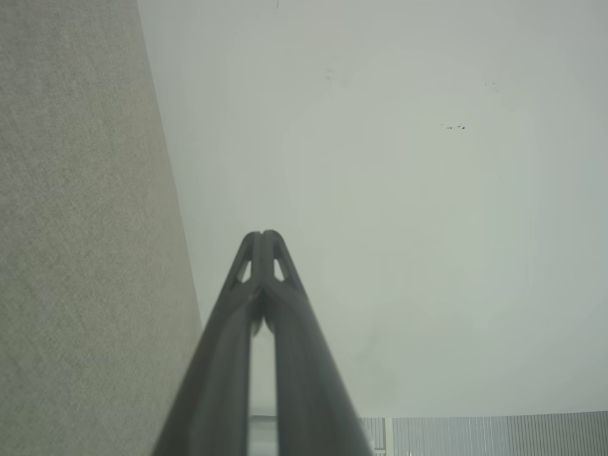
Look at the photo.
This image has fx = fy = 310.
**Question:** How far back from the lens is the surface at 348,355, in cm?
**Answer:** 100.4

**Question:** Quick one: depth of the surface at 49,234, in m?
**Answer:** 0.170

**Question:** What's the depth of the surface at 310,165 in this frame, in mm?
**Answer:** 636

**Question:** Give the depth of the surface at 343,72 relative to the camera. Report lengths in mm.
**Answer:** 543

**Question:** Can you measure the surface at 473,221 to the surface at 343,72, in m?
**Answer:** 0.460

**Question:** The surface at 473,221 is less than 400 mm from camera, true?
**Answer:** No

